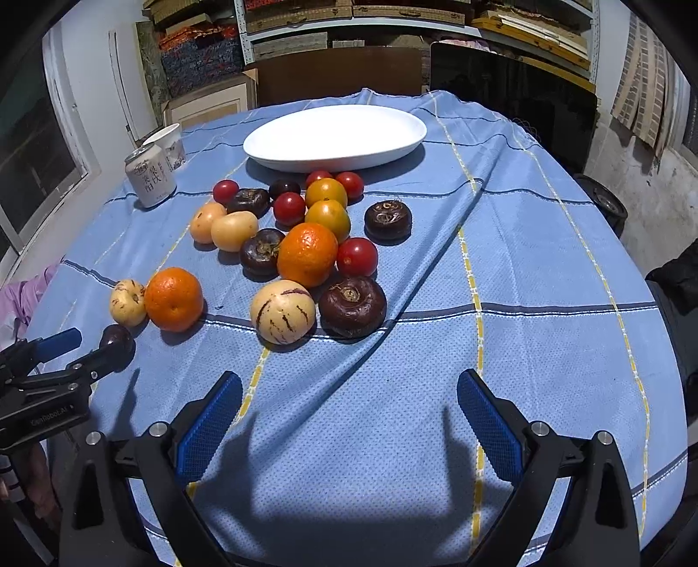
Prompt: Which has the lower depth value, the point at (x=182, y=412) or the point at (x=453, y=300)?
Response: the point at (x=182, y=412)

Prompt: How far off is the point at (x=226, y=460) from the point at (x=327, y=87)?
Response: 1457mm

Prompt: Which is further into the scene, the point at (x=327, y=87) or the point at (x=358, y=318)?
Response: the point at (x=327, y=87)

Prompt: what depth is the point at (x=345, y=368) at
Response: 152mm

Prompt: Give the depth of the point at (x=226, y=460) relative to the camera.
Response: 122mm

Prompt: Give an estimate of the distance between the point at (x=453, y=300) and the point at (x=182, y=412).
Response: 172mm

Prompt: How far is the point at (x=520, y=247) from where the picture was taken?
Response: 205mm

